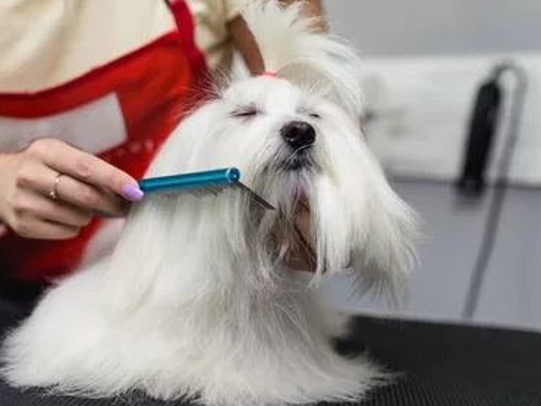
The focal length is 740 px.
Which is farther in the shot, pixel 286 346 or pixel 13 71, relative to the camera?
pixel 13 71

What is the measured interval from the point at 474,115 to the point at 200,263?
109cm

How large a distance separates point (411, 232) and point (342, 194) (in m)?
0.09

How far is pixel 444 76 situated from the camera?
1640 mm

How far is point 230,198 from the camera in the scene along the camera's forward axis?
0.61 metres

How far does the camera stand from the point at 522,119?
1.58 metres

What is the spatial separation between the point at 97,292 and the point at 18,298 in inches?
15.0

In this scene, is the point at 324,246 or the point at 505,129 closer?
the point at 324,246

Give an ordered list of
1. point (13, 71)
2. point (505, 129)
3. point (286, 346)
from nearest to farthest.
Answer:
point (286, 346) → point (13, 71) → point (505, 129)

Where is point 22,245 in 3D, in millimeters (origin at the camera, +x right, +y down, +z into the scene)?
(-351, 60, 1030)

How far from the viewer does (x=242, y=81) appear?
2.32 ft

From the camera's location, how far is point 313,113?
65cm

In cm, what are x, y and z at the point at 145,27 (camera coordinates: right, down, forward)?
(-14, -20, 85)

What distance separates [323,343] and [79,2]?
18.4 inches

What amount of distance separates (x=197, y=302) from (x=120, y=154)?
312 millimetres

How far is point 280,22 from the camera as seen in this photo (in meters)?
0.68

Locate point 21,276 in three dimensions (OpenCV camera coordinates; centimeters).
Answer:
(-36, 11, 106)

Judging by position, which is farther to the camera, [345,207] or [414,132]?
[414,132]

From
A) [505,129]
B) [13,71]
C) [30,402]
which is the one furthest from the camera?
[505,129]

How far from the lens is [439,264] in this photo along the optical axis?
1.69 metres

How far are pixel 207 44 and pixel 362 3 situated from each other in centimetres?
93

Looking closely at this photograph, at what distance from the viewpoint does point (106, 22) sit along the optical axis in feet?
2.76

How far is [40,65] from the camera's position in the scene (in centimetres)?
84
